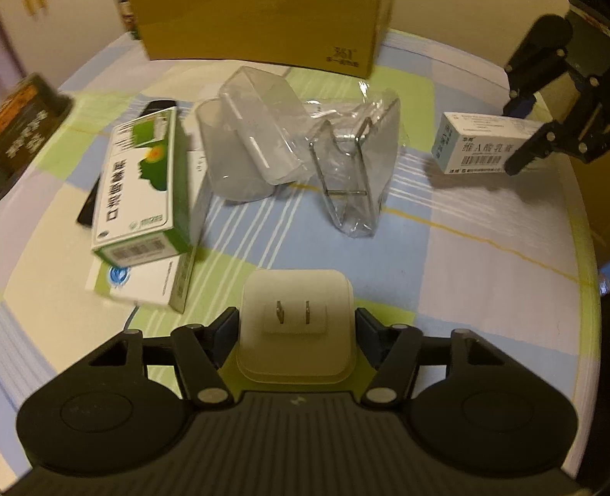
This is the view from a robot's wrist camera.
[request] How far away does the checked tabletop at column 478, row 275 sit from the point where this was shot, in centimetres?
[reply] 17.9 centimetres
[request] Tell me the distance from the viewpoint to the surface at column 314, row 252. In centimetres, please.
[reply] 18.9 centimetres
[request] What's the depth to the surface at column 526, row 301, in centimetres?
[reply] 16.8 centimetres
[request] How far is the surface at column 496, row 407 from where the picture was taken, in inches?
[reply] 1.9 inches
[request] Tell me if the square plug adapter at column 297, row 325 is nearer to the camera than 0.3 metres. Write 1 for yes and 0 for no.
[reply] 1
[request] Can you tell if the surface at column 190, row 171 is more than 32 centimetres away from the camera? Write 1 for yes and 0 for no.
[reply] 0
